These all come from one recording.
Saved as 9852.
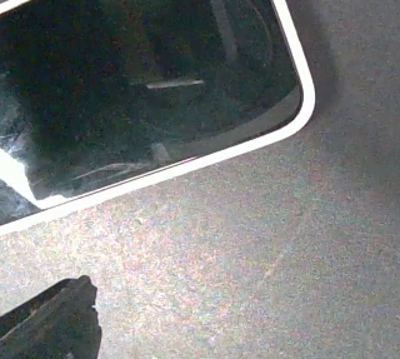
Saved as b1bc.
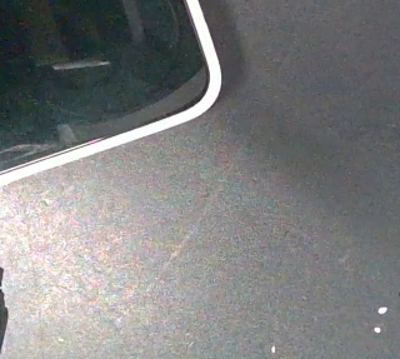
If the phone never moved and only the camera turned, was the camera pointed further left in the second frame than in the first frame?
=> no
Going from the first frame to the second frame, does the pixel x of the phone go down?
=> yes
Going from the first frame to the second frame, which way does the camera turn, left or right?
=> right
